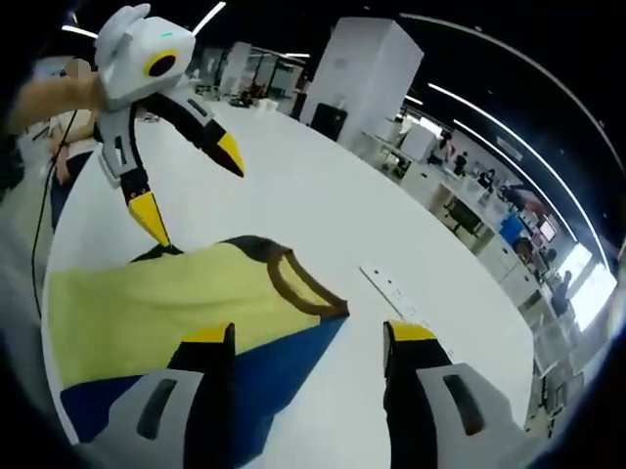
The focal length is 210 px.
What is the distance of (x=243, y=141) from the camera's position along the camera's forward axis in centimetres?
69.1

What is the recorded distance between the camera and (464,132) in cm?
411.4

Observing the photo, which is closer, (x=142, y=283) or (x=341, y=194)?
(x=142, y=283)

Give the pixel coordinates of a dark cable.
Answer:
(33, 249)

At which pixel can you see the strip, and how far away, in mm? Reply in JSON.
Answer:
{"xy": [397, 290], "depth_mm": 366}

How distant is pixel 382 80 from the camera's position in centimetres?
208.9

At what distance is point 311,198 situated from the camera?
20.24 inches

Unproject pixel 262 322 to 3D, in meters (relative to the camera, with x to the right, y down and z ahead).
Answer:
(-0.057, 0.109, 0.239)

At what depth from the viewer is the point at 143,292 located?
18.3cm

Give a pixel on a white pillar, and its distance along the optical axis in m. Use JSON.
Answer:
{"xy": [367, 69], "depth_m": 1.954}

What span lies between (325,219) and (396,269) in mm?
194

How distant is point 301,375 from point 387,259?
31.7 cm

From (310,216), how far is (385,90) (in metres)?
2.89

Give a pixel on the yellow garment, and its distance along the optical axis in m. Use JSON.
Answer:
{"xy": [156, 303], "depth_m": 0.188}

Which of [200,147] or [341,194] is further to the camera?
[341,194]

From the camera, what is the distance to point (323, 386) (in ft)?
0.66

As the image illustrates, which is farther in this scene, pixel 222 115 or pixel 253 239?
pixel 222 115

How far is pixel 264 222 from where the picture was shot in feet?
1.28

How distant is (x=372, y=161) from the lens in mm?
3042

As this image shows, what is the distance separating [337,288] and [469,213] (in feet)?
9.66

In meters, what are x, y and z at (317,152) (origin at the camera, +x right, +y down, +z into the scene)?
(0.038, -0.353, 0.830)
